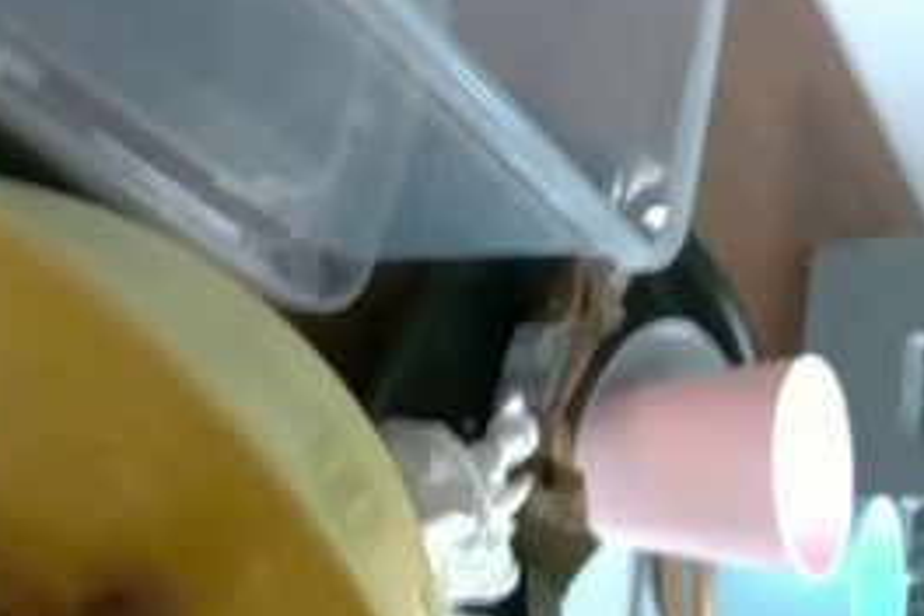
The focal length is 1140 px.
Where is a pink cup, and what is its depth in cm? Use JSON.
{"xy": [712, 456], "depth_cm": 37.5}
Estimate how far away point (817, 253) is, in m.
0.685
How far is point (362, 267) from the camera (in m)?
0.322
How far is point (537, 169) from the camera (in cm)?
22.8
